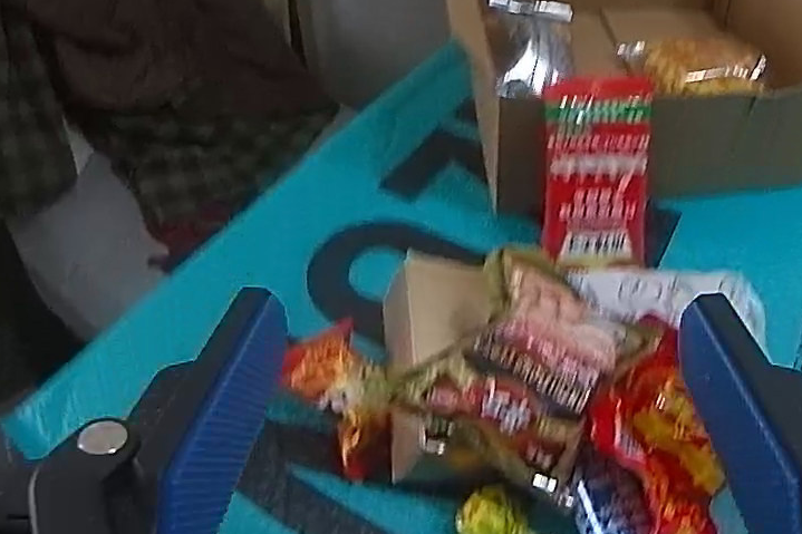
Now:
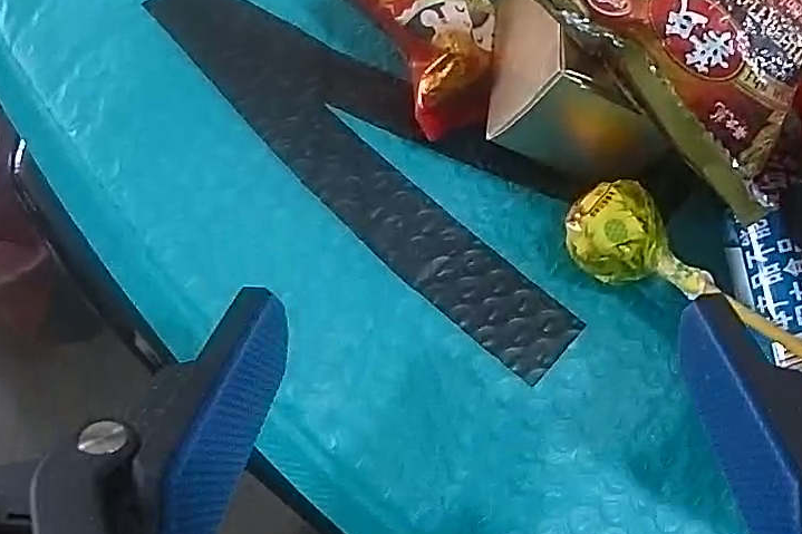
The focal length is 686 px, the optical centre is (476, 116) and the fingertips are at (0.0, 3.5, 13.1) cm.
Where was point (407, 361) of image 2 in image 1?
out of view
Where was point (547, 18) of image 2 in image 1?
[408, 410]
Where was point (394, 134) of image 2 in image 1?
[335, 477]
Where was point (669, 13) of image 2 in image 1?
[482, 400]
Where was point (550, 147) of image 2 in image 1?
[436, 476]
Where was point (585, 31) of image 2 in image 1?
[430, 423]
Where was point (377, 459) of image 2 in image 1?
out of view
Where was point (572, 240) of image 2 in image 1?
[462, 533]
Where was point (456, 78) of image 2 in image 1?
[365, 439]
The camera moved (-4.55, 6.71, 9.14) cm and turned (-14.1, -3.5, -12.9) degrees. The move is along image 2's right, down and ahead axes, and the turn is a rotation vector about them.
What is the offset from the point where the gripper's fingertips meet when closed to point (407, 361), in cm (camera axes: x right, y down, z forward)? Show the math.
In image 1: out of view, so can't triangulate
Estimated depth ≈ 16.2 cm
Right of the camera ≈ -1.7 cm
Down from the camera ≈ 6.1 cm
Offset = (right, down, depth) − fingertips = (-1.7, 6.1, 16.2) − (0.0, 3.5, 13.1) = (-1.7, 2.6, 3.1) cm
Would closing now pinch that exact spot? no
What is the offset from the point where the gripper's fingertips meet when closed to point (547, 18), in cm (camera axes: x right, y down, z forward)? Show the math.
In image 1: (408, 410)
Lens distortion: too large to triangulate
Estimated depth ≈ 18.3 cm
Right of the camera = (x − centre x) × depth / focal length = (547 − 476) × 18.3 / 686 = 1.9 cm
Down from the camera = (y − centre y) × depth / focal length = (18 − 116) × 18.3 / 686 = -2.6 cm
Offset = (right, down, depth) − fingertips = (1.9, -2.6, 18.3) − (0.0, 3.5, 13.1) = (1.9, -6.1, 5.2) cm
Would closing now pinch that exact spot? no
